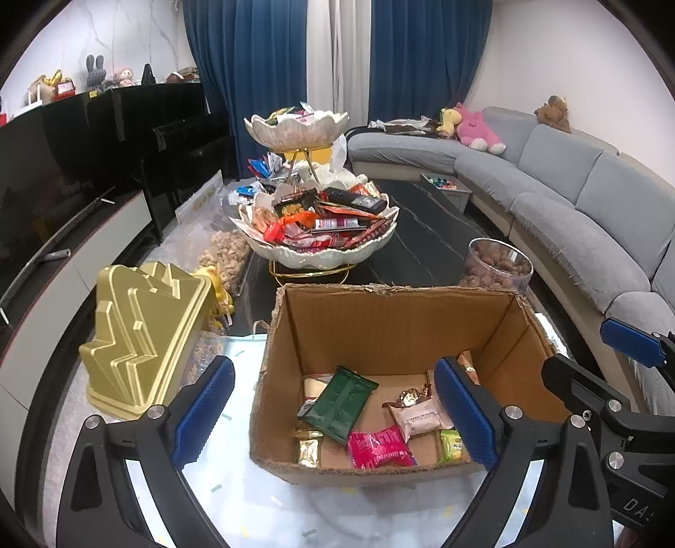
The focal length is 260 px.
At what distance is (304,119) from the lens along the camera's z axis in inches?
13.68

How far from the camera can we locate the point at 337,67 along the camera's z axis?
1680 mm

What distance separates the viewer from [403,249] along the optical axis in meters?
0.541

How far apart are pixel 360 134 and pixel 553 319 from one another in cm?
171.3

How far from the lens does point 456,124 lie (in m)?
1.837

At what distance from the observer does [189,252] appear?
0.372 metres

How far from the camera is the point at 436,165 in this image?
1554 mm

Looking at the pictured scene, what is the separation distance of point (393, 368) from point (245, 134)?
246.2 centimetres

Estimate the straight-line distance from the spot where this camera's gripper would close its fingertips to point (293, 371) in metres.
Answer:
0.139

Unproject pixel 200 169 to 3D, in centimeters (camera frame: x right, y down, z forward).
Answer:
(-94.4, -82.2, 151.6)

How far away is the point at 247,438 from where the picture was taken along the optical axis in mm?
248

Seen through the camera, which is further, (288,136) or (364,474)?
(288,136)

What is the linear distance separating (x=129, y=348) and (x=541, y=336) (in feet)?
1.237

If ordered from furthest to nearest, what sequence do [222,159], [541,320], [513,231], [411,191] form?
[222,159] → [513,231] → [411,191] → [541,320]

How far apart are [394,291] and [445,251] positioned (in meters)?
0.389

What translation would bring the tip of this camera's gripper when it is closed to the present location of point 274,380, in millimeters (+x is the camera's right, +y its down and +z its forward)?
(-43, 33, 44)

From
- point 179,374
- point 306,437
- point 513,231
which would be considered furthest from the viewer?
point 513,231

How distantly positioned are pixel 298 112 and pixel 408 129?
5.297 ft

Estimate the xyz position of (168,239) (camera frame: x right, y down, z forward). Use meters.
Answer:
(-1.084, -0.307, 1.428)

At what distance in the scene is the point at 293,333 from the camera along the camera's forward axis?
0.829 feet

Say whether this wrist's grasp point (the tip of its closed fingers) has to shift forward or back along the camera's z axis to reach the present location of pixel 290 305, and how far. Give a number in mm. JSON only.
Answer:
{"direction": "forward", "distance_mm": 99}

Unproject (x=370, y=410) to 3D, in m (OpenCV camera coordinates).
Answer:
(0.041, 0.142, 0.272)

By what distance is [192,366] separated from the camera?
24.5 cm

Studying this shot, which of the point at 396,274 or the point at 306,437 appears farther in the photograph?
the point at 396,274

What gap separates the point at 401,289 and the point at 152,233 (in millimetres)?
1656

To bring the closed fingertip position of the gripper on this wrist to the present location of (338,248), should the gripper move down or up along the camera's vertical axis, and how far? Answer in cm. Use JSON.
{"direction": "up", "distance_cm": 9.3}

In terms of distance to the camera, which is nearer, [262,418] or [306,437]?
[262,418]
